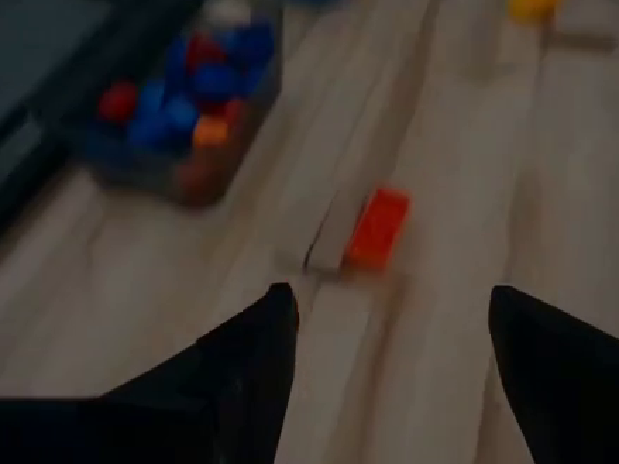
Input: Guess how far the point at column 123, row 171 is from the lens.
Output: 368 mm
Input: Next, the distance between the point at column 343, row 191 and the point at column 105, row 404.
Output: 365 mm
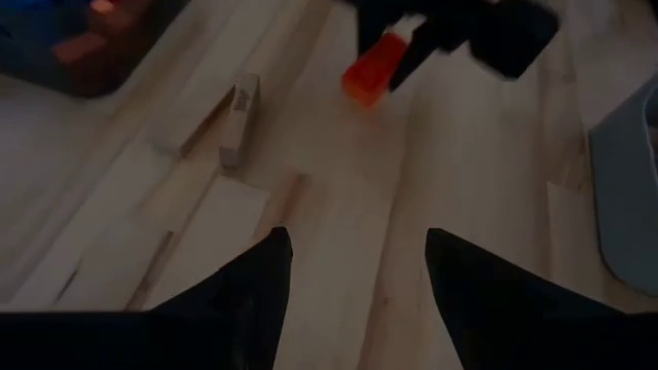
Input: Guess how far the point at column 307, row 186 is from the lens.
Output: 259 mm
Input: Next, the distance between the point at column 642, row 46 and the point at column 287, row 215.
Output: 548 mm
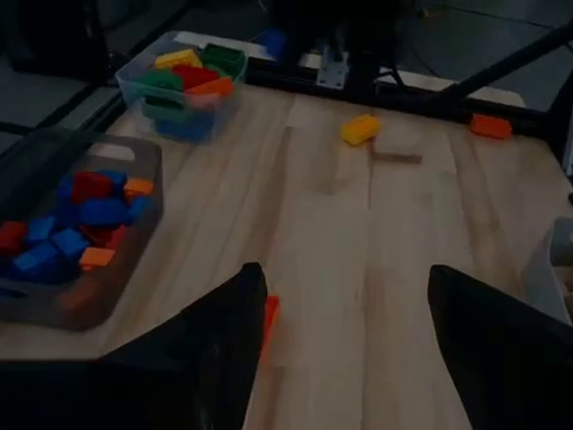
Input: Guess how far the point at column 156, row 61 is from the lens.
Output: 605 mm
Input: Next, the distance between the point at column 54, row 290 and the point at column 384, row 115.
Output: 570 mm
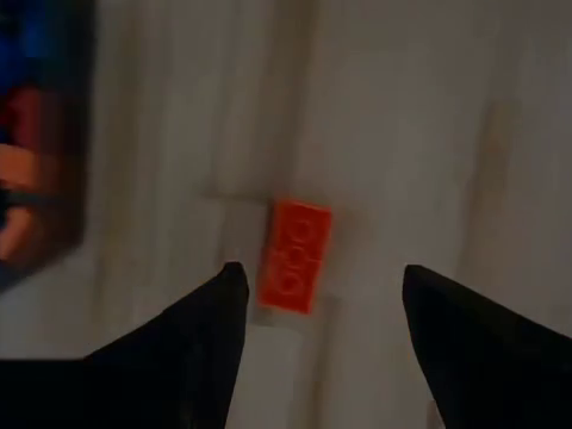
Input: Guess how far the point at column 106, row 333 is from the lens.
Output: 254 mm
Input: Next, the distance between the point at column 334, row 196 and the point at column 418, row 281.
Output: 148 mm
